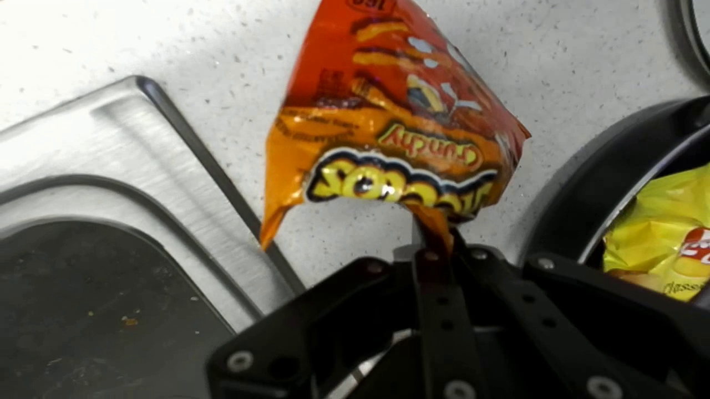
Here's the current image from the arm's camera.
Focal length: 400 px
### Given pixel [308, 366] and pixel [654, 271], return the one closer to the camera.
pixel [308, 366]

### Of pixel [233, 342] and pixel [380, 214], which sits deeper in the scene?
pixel [380, 214]

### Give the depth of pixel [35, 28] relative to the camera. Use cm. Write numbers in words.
sixteen centimetres

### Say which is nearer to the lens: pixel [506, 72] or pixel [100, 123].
pixel [100, 123]

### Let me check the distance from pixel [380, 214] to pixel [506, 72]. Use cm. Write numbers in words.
eleven centimetres

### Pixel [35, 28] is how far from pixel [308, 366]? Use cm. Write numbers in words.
eighteen centimetres

